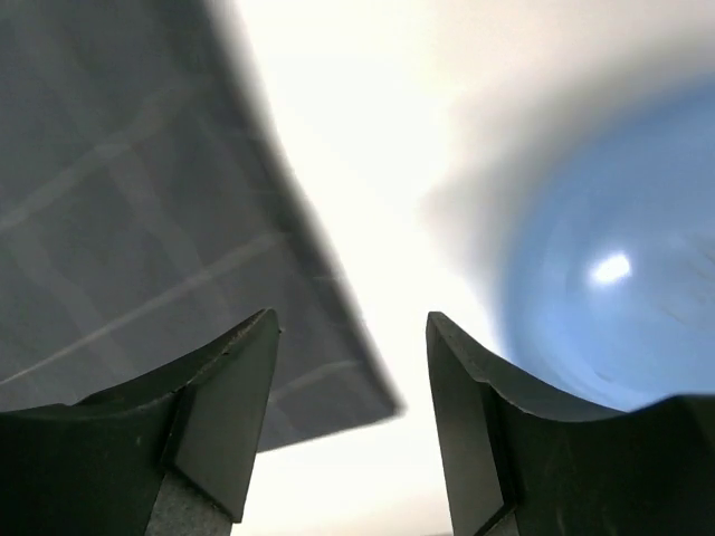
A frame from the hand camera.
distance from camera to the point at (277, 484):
12.7in
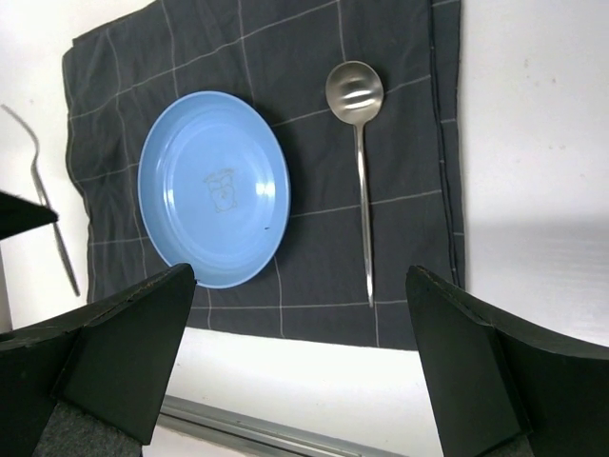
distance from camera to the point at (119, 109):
17.8in
